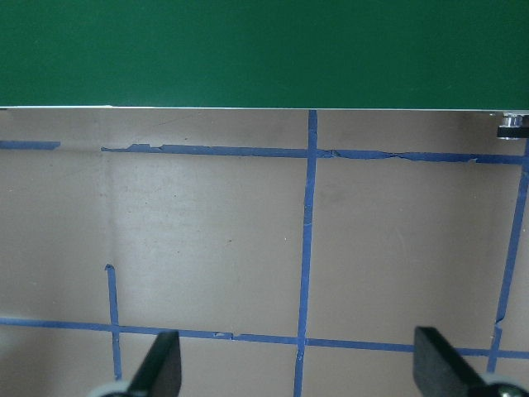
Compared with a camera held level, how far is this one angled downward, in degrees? 77
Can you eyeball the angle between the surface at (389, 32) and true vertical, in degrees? 87
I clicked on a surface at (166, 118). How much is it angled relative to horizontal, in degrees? 0
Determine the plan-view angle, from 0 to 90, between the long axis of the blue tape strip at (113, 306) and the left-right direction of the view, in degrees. 90
